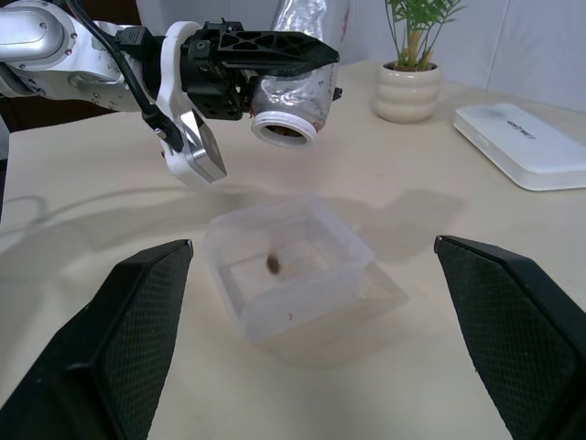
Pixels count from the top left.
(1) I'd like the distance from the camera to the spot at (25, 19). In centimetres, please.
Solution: 25.1 cm
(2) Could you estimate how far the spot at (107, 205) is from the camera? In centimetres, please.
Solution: 41.6 cm
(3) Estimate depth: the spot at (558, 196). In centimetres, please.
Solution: 39.5 cm
